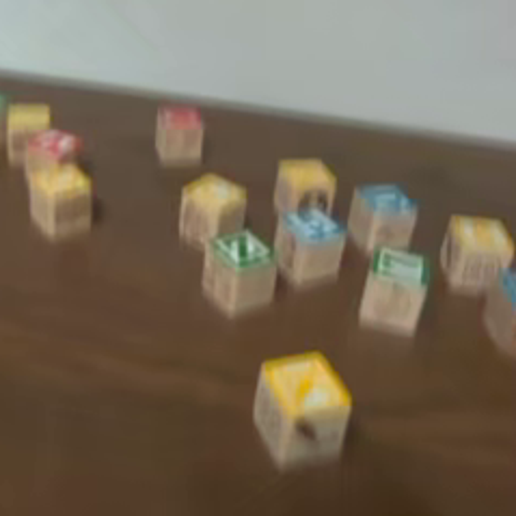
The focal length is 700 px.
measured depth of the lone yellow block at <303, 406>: 293 millimeters
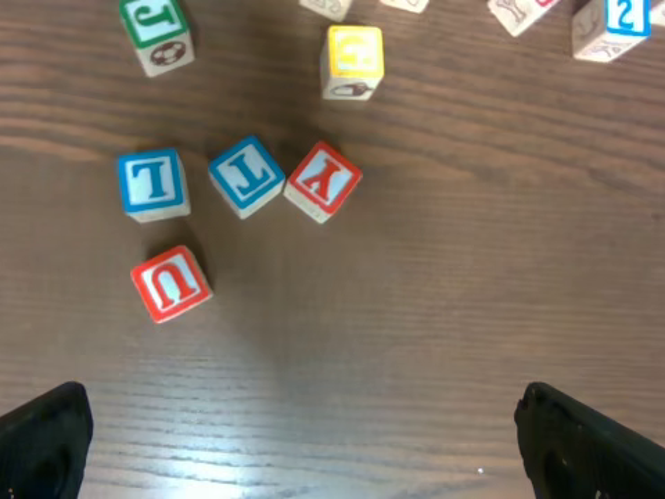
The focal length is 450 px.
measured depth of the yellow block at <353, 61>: 248 millimeters
